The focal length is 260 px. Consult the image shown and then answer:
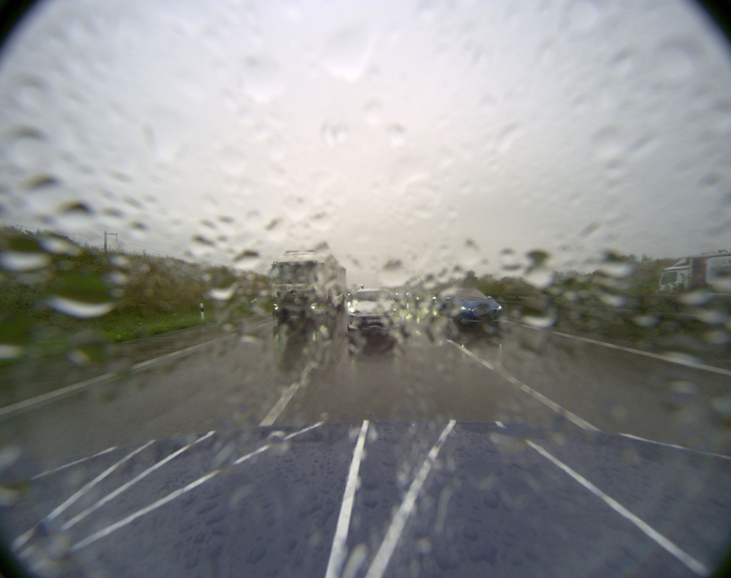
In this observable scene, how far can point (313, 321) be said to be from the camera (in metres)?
13.8

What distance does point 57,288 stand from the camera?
11.5 meters

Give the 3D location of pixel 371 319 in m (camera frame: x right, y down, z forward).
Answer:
(0.15, 0.88, 8.21)

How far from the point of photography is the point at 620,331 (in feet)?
23.1

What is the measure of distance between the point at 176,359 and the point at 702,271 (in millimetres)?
27275

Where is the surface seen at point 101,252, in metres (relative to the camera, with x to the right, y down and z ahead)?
(-17.06, -2.53, 16.52)

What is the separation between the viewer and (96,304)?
39.1 ft

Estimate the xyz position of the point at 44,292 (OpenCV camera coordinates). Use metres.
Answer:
(-13.70, 0.01, 10.91)

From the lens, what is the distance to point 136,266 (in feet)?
60.3

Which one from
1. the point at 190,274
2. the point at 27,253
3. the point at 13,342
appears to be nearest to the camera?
the point at 13,342

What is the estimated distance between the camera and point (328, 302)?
17164 mm

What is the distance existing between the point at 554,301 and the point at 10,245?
2471cm

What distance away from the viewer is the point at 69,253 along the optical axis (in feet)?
48.1

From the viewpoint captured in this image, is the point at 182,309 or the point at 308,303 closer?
the point at 308,303

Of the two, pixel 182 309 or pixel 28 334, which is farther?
pixel 182 309

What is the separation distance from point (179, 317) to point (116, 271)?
4.88 meters

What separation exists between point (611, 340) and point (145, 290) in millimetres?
21956

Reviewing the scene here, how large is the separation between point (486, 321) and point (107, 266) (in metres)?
21.5

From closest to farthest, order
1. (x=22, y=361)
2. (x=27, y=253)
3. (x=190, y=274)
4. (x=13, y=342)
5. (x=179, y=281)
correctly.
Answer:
(x=22, y=361) → (x=13, y=342) → (x=27, y=253) → (x=179, y=281) → (x=190, y=274)

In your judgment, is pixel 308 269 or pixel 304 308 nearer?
pixel 304 308

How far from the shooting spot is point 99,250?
55.2 ft

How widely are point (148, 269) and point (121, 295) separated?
543 cm

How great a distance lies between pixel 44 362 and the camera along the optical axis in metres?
6.92
